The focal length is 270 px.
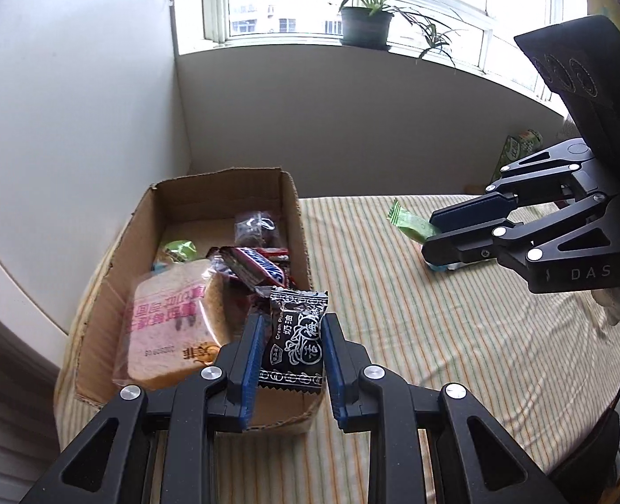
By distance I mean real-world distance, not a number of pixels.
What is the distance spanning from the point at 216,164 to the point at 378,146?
1.589ft

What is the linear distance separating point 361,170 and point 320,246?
59.2 cm

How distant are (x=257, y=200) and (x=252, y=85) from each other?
0.45 metres

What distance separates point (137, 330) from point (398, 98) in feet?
2.61

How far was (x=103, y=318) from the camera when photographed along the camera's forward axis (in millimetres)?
164

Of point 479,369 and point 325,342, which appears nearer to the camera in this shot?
point 325,342

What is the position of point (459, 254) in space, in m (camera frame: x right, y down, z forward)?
(0.078, 0.001, 0.126)

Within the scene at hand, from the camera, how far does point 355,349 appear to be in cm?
9.5

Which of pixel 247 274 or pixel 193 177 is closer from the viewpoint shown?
pixel 247 274

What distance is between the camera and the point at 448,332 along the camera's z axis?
0.755 ft

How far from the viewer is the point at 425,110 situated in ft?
2.25

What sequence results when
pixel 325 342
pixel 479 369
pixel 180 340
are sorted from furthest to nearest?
pixel 479 369 > pixel 180 340 > pixel 325 342

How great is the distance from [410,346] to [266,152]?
65.5 centimetres

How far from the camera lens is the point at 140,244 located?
9.44 inches

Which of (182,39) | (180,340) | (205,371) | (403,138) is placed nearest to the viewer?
(205,371)

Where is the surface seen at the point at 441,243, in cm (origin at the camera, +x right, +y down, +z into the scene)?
(7.2, -0.5, 13.6)

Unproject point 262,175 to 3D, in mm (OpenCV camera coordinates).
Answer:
(-53, -87, 294)

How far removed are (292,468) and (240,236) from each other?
0.21 meters

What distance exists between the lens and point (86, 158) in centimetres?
22.5

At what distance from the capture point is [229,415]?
64 millimetres

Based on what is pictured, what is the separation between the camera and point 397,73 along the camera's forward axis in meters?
0.60

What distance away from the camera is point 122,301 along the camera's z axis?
197 mm

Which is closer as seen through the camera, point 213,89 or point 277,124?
point 213,89
